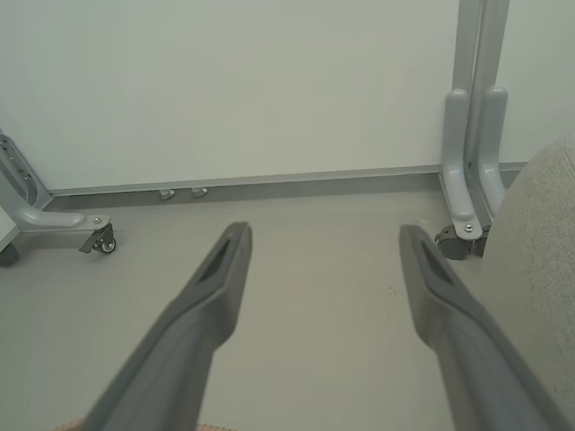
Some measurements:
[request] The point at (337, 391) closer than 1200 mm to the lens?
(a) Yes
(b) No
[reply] a
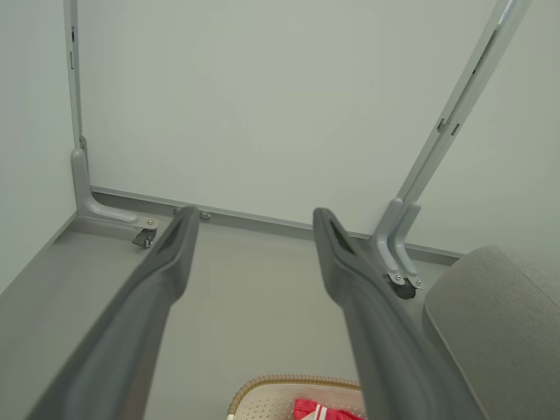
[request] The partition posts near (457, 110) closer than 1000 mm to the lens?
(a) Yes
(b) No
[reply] a
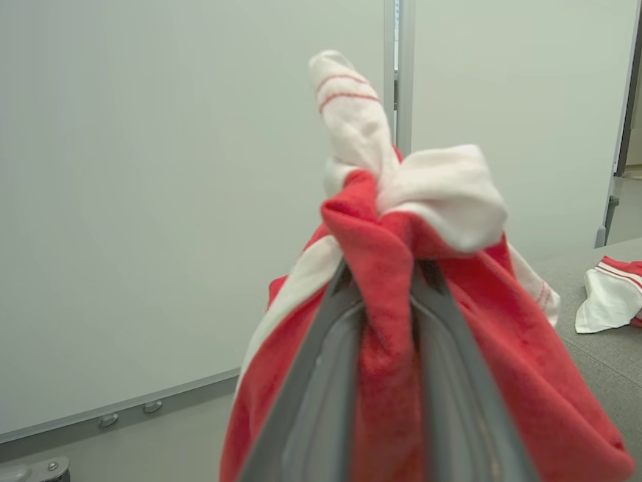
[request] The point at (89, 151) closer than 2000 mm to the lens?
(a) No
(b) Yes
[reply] b
